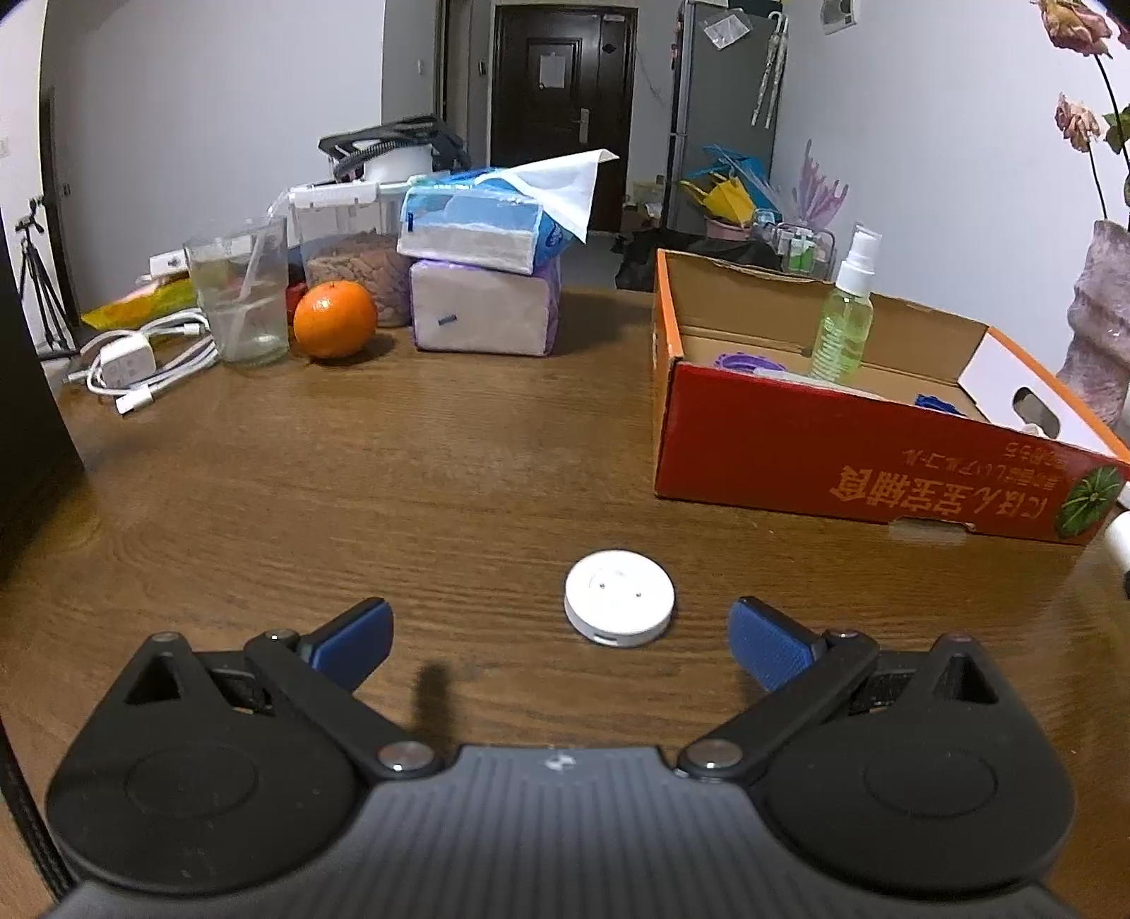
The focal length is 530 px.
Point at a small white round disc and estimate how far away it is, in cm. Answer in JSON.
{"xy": [619, 598], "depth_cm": 18.9}
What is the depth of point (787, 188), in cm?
214.8
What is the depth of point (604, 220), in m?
4.228
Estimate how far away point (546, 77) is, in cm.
352.1
